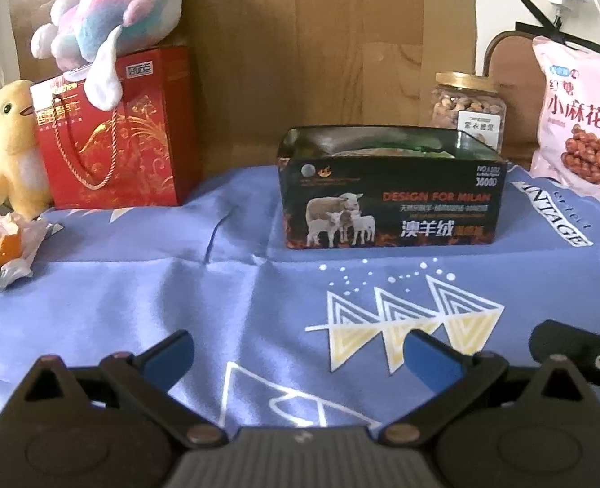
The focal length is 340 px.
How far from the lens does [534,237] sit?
11.40 inches

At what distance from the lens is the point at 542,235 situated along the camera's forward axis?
0.292 m

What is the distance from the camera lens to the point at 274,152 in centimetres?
48.1

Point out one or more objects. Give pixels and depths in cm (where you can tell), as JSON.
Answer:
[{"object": "gold-lidded nut jar", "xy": [468, 108], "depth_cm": 35.5}, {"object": "open black box", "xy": [389, 207], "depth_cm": 26.9}, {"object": "blue cloth", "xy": [138, 288], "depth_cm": 25.1}, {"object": "pink snack bag", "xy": [587, 126]}, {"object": "pastel plush", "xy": [115, 19], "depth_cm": 24.7}, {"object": "red gift bag", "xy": [115, 135], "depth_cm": 33.4}]

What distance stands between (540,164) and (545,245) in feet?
0.817

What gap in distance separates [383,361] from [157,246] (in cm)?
23.0

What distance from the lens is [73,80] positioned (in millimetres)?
294

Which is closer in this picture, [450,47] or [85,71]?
[85,71]

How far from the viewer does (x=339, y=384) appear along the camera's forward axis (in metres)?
0.179

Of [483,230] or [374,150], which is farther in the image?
[374,150]

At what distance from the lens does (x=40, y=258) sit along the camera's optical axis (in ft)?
0.977

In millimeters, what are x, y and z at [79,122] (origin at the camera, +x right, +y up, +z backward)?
(-268, 150, -325)

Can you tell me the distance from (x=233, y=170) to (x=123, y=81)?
19.6 centimetres

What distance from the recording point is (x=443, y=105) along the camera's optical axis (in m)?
0.376

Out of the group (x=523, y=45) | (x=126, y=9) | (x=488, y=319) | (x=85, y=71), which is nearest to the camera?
(x=488, y=319)

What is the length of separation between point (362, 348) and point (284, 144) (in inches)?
8.01

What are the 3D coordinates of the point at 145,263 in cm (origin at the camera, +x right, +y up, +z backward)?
(-13.8, -1.7, -27.7)

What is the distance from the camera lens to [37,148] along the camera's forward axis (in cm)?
34.4
